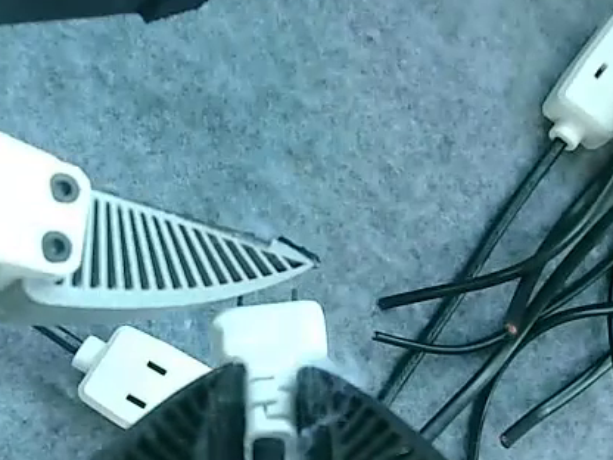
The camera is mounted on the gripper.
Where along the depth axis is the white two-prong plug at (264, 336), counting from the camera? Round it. about 0.13 meters
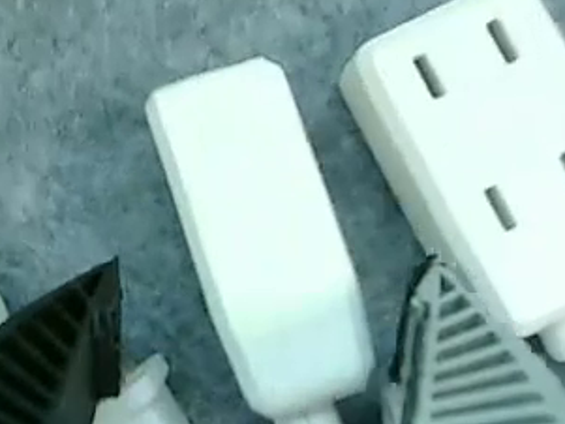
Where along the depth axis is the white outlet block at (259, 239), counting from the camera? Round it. about 0.13 meters
